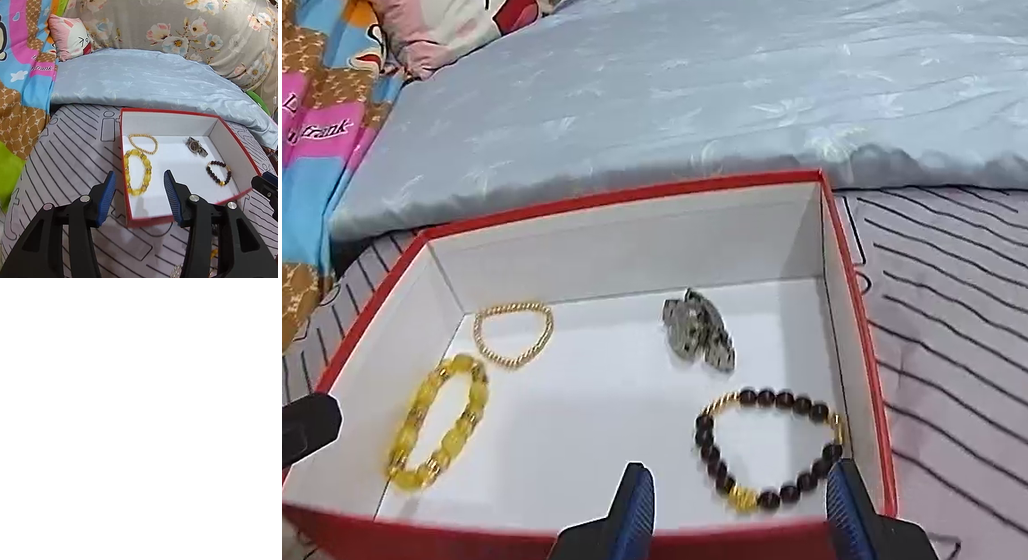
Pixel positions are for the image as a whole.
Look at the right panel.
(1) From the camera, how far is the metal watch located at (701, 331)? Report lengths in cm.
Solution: approx. 26.1 cm
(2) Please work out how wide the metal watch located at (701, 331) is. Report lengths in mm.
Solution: approx. 30 mm
